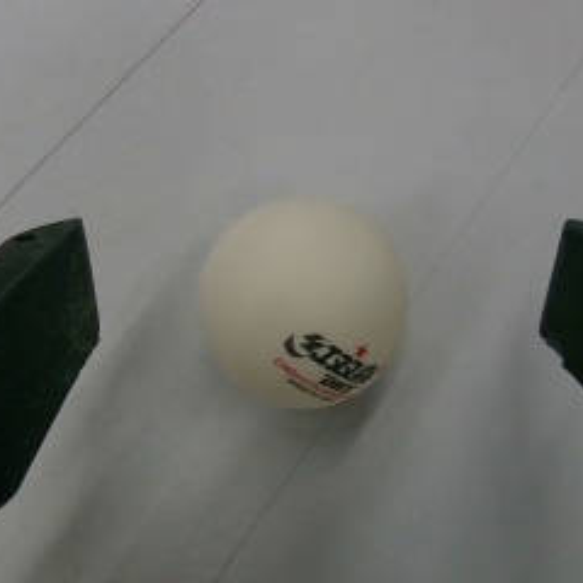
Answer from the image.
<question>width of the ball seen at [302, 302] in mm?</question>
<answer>~36 mm.</answer>
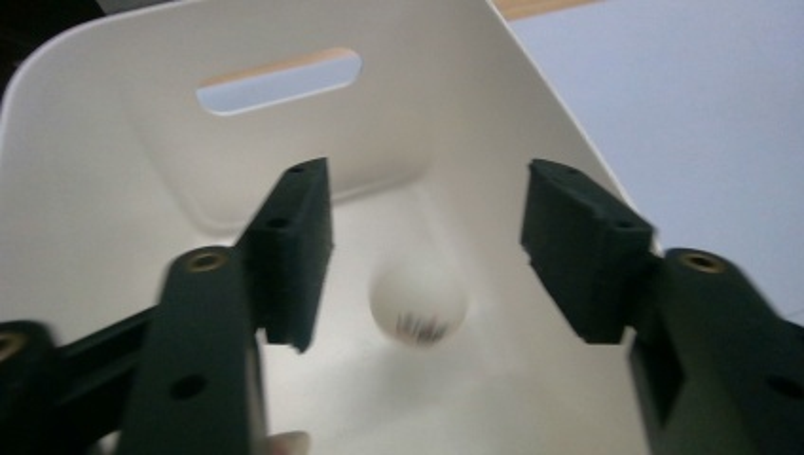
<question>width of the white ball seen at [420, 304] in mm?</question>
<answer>~60 mm.</answer>
